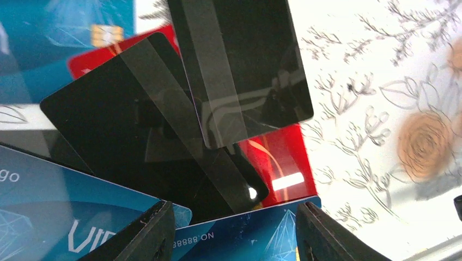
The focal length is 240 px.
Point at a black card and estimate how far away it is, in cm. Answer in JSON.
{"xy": [236, 36], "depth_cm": 10.2}
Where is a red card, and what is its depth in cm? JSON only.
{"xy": [85, 62], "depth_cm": 8.9}
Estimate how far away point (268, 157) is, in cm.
10.9
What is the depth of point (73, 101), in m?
0.09
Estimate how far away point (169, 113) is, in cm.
9.7
